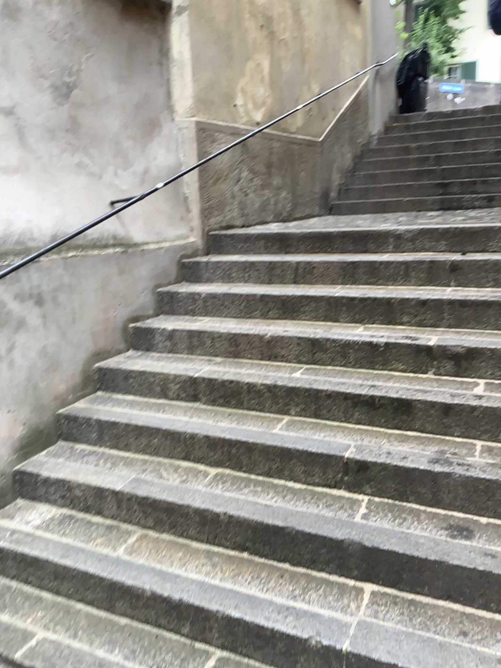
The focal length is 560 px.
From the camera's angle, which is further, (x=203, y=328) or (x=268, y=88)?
(x=268, y=88)

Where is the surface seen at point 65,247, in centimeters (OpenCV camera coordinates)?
(-97, -42, 294)

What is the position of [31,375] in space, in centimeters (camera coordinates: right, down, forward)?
(-107, 24, 272)

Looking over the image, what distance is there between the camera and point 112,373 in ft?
9.94

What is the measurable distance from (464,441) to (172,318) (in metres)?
1.76

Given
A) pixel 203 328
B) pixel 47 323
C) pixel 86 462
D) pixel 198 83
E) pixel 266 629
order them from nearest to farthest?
pixel 266 629 < pixel 86 462 < pixel 47 323 < pixel 203 328 < pixel 198 83

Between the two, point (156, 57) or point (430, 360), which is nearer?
point (430, 360)

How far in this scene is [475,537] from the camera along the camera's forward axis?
191 centimetres

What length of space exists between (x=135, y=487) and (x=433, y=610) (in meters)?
1.23

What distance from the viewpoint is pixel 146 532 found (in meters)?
2.28

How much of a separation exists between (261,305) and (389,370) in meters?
0.97

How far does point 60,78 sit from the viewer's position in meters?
3.02

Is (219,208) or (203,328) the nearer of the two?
(203,328)

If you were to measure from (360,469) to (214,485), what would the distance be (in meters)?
0.61

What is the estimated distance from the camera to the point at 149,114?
3.63m

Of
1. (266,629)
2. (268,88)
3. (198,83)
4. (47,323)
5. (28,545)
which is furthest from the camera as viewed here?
(268,88)

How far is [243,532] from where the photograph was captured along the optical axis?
2.11m

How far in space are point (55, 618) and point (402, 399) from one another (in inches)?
63.5

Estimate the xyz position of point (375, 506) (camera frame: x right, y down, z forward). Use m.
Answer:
(0.48, 0.68, 2.12)

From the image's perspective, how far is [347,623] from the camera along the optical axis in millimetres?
1757

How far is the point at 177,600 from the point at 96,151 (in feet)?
8.00

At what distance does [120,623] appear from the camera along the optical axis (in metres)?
2.02

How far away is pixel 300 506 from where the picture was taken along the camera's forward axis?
2.16m
